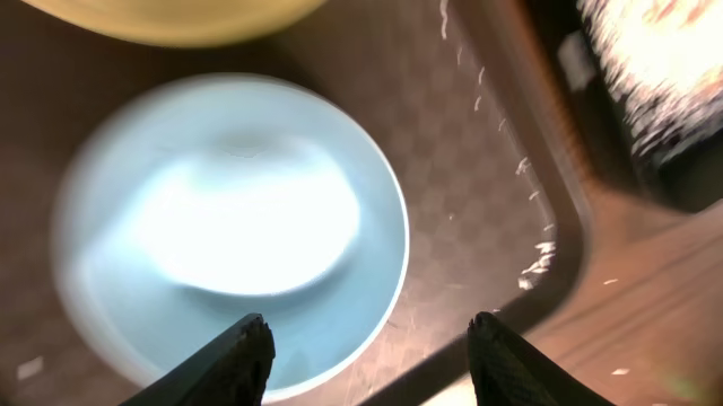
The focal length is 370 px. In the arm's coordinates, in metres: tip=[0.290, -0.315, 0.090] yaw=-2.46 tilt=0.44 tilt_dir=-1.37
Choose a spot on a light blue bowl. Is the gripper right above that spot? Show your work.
Light blue bowl: pixel (232, 212)
Where the gripper would land: (324, 257)
Offset right in the image ≈ -0.043 m
Offset up in the image ≈ 0.023 m
Image right, in the arm's axes = (cos(yaw), sin(yaw)) = (cos(-2.46), sin(-2.46)) = (-0.777, -0.630)
Image up, in the arm's axes = (-sin(yaw), cos(yaw)) = (0.630, -0.777)
Move = offset right · image right + offset up · image up = -0.043 · (-0.777, -0.630) + 0.023 · (0.630, -0.777) = (0.048, 0.009) m
Target = tip + move = (0.290, -0.315) + (0.048, 0.009) = (0.338, -0.306) m
Length of the move = √(0.048² + 0.009²) = 0.049 m
Lined up (within 0.02 m)? 0.049 ≥ 0.02, so no
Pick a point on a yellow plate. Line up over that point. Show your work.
Yellow plate: pixel (172, 23)
Where the gripper would land: (324, 257)
Offset right in the image ≈ -0.065 m
Offset up in the image ≈ 0.104 m
Image right, in the arm's axes = (cos(yaw), sin(yaw)) = (cos(-2.46), sin(-2.46)) = (-0.777, -0.630)
Image up, in the arm's axes = (-sin(yaw), cos(yaw)) = (0.630, -0.777)
Move = offset right · image right + offset up · image up = -0.065 · (-0.777, -0.630) + 0.104 · (0.630, -0.777) = (0.116, -0.040) m
Target = tip + move = (0.290, -0.315) + (0.116, -0.040) = (0.406, -0.355) m
Length of the move = √(0.116² + (-0.040)²) = 0.123 m
Lined up to begin with (within 0.02 m)? 0.123 ≥ 0.02, so no
